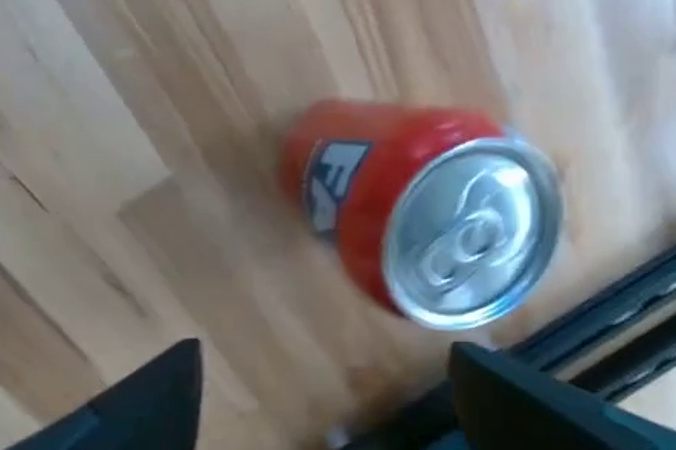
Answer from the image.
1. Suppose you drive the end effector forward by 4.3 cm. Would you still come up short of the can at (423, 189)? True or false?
false
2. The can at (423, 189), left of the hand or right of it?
right
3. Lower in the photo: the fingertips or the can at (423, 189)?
the fingertips
